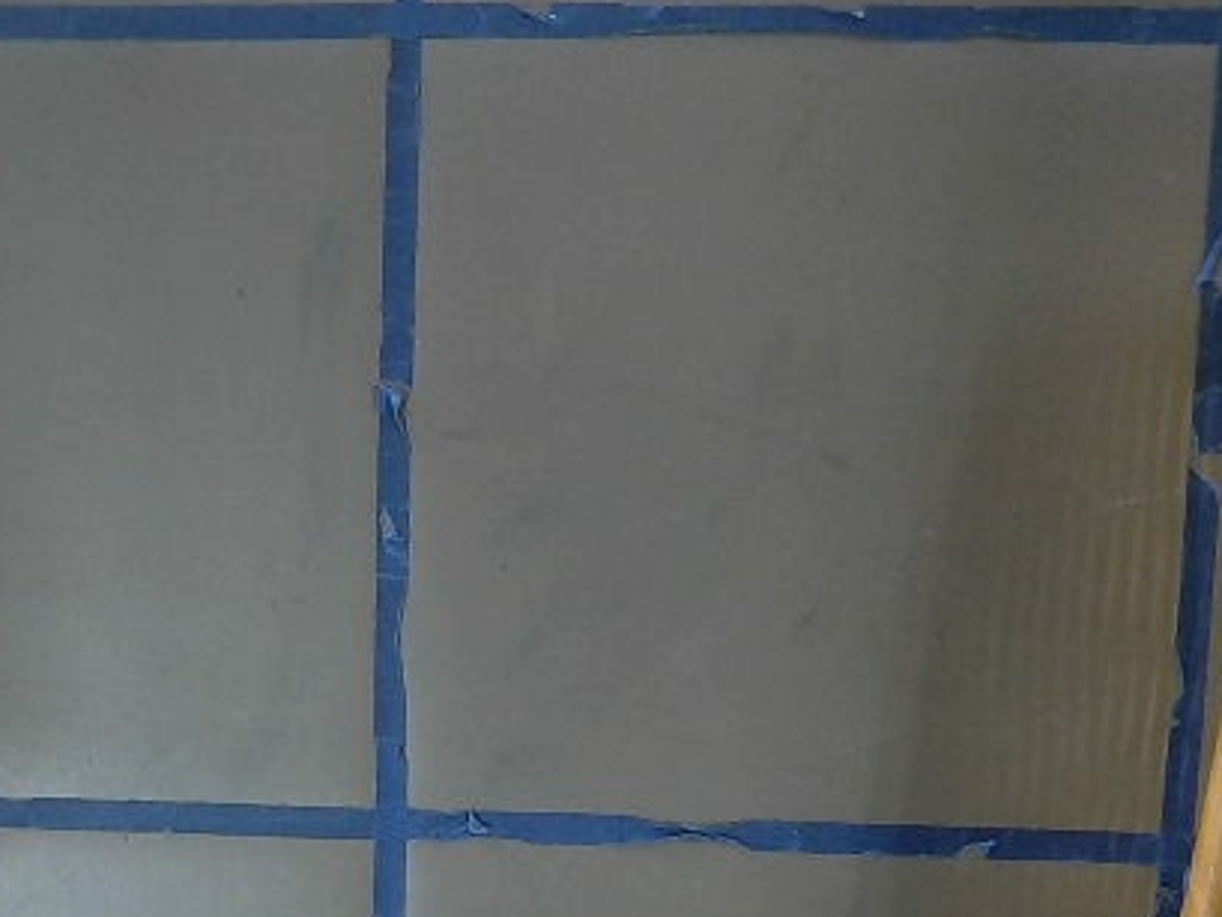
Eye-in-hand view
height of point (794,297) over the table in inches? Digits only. 0.0
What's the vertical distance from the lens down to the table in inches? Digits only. 16.4
